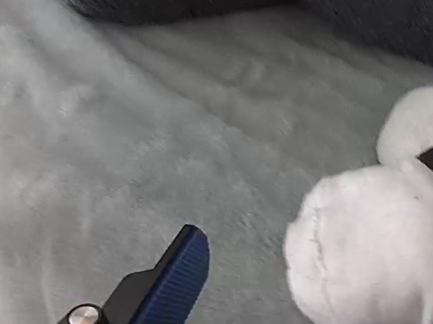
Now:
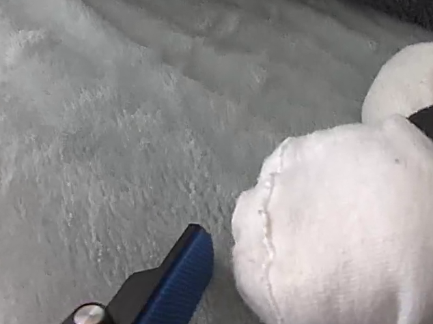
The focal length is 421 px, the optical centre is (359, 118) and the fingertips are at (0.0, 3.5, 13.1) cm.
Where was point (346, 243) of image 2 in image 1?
[384, 262]
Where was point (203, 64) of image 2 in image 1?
[240, 112]
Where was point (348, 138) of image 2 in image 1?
[376, 179]
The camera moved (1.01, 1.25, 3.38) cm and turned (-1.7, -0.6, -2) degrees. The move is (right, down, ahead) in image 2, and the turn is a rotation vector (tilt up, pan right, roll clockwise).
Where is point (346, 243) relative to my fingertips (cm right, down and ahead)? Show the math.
Match in image 1: (384, 262)
Lens distortion: small
Without the rotation = (384, 262) rotated by (1.7, 0.6, 2) degrees = (383, 249)
Disparity in x = 383 - 346 = 37 px
Pixels from centre = 383 - 359 = 24 px
Depth = (focal length * move right - pixels from centre * move ahead) / disparity = (421 * 1.01 - 24 * 3.38) / 37 = (425.21 - 81.12) / 37 = 344.09 / 37 = 9.3 cm
Right of the camera = (x - centre x) * depth / focal length = (346 - 359) * 9.3 / 421 = -0.3 cm
Down from the camera = (y - centre y) * depth / focal length = (243 - 118) * 9.3 / 421 = 2.8 cm
Offset = (right, down, depth) - fingertips = (-0.3, 2.8, 9.3) - (0.0, 3.5, 13.1) = (-0.3, -0.7, -3.8) cm
Between the fingers? maybe
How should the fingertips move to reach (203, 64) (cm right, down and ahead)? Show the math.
Match in image 1: (240, 112)
Lens distortion: too large to triangulate
Estimated depth ~ 17.1 cm
Right of the camera ~ -6.7 cm
Down from the camera ~ -2.3 cm
Offset = (right, down, depth) - fingertips = (-6.7, -2.3, 17.1) - (0.0, 3.5, 13.1) = (-6.7, -5.8, 4.0) cm
Between the fingers? no
